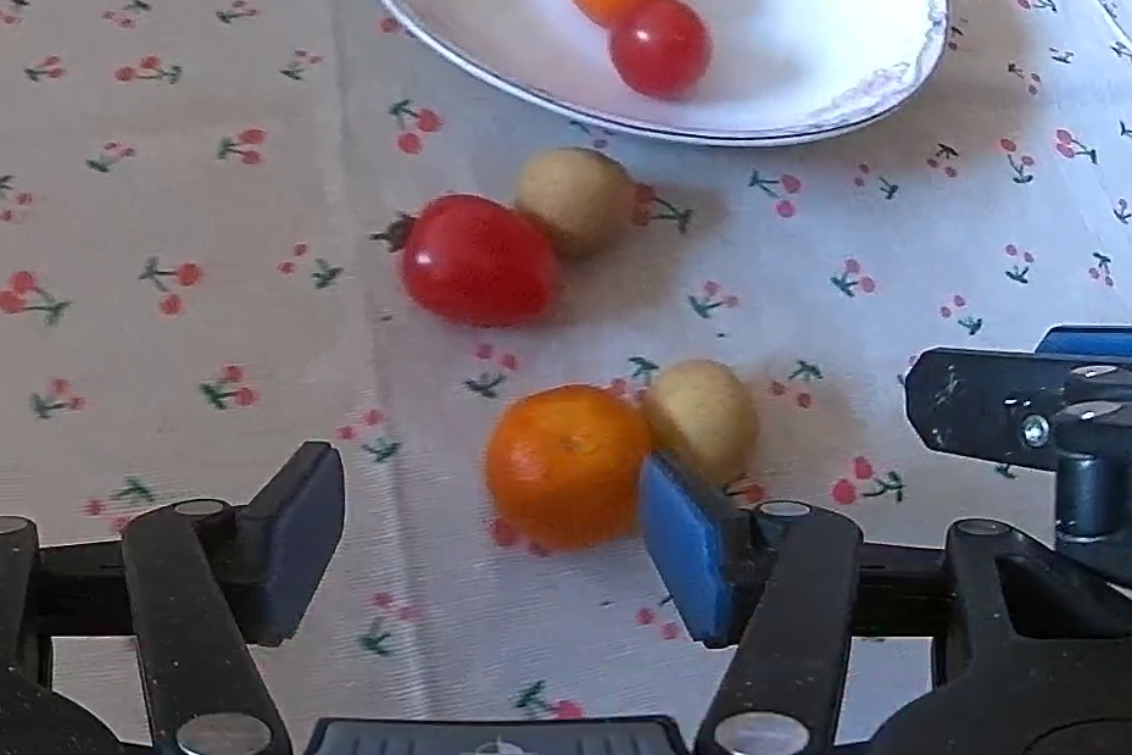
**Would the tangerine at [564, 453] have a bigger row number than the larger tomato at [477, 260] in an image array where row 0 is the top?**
yes

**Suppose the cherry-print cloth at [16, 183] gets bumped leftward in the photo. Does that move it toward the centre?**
no

